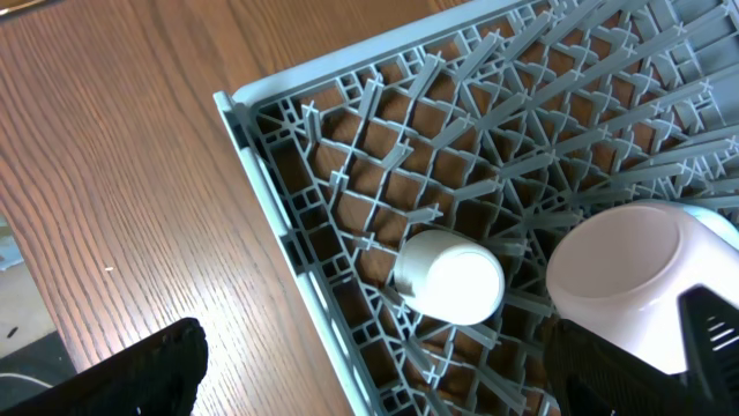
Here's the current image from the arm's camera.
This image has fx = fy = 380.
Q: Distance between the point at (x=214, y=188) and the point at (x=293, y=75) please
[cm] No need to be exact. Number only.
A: 13
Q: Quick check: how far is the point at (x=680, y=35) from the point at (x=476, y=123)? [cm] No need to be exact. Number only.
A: 24
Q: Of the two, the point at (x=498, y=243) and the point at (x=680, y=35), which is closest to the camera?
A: point at (x=498, y=243)
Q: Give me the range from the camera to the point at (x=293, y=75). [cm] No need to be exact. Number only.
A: 34
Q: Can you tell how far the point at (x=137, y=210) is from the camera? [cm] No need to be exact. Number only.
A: 35
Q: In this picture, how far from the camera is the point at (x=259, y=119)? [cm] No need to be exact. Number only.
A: 35
